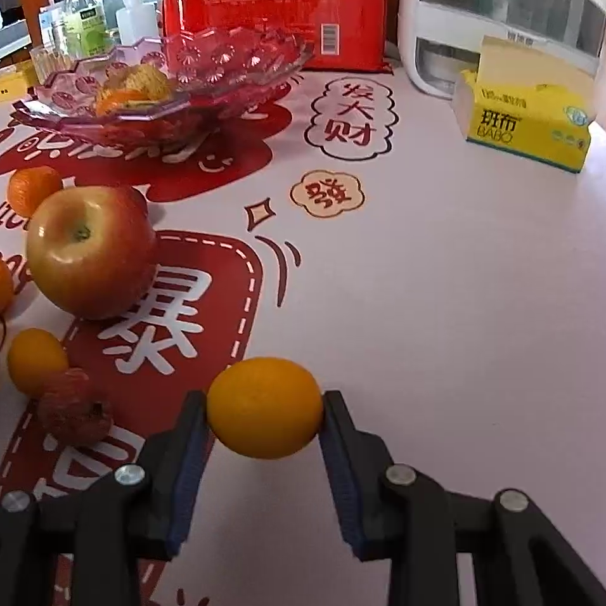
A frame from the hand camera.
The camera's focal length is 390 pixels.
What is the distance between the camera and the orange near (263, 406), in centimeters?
About 10.3 cm.
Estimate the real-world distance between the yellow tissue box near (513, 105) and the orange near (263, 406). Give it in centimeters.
Around 34.2 cm.
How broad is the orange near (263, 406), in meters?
Something like 0.033 m.
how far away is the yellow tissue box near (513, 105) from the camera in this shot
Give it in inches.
Its depth is about 10.3 in.
